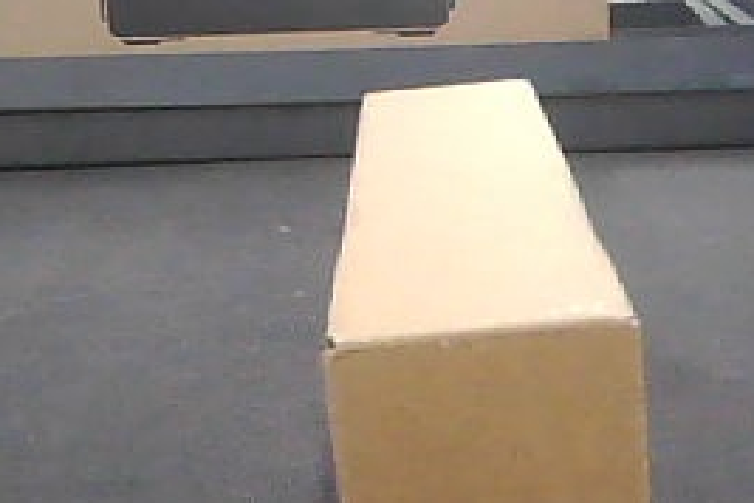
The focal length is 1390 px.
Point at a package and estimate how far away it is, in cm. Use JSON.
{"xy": [478, 368], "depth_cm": 24.2}
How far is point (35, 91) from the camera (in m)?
0.962
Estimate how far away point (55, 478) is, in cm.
52.4
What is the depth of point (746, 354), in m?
0.611
